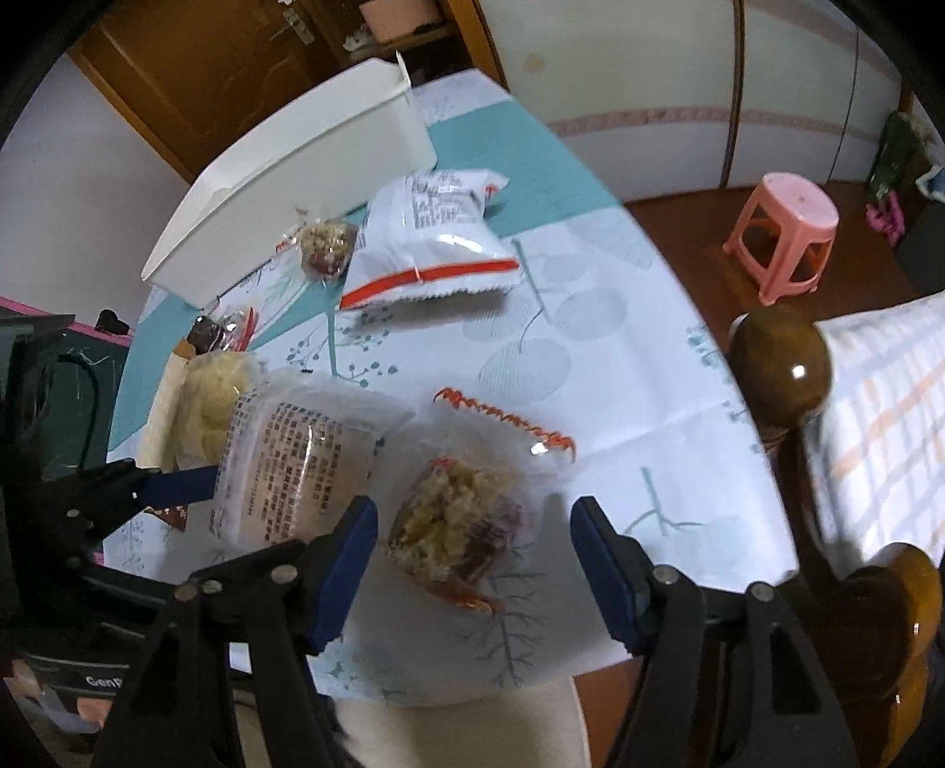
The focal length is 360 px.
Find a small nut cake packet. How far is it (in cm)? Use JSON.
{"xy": [458, 532], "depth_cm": 12.1}
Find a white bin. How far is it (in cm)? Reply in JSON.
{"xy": [296, 172], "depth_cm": 20.5}
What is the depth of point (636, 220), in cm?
96.8
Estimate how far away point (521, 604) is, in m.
0.128
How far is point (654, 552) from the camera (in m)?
0.122
